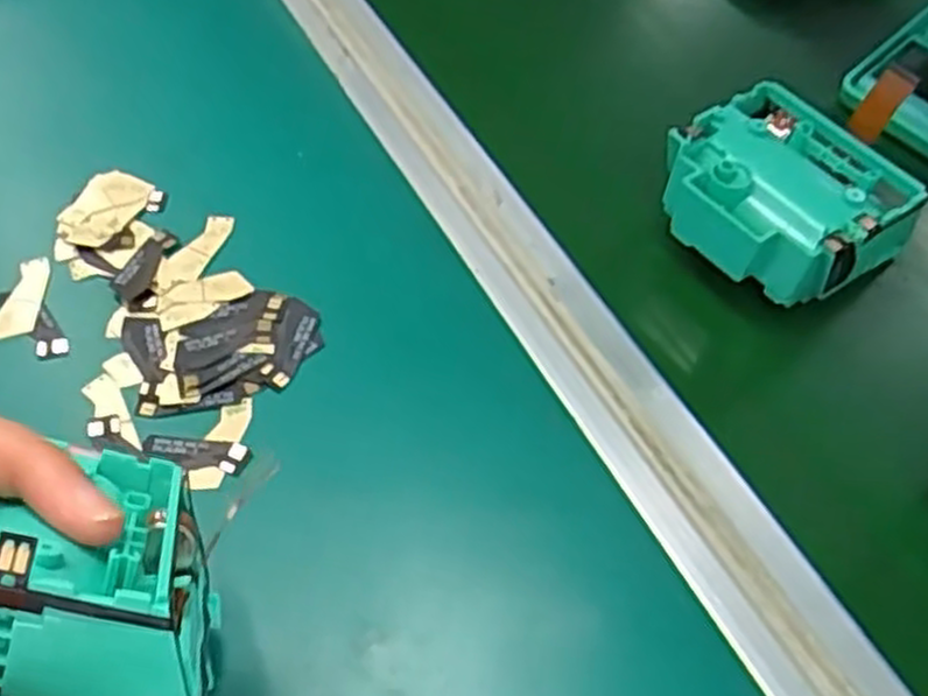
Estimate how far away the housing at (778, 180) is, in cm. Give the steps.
Opposite edges: (674, 130), (875, 272)
True size ≈ 9.0 cm
Size in the image = √((875 − 674)² + (272 − 130)²) = 246 px
Focal length ≈ 890 px
Distance from the camera = focal length × true size ÷ size in the image = 890 × 9.0 ÷ 246 = 32.6 cm
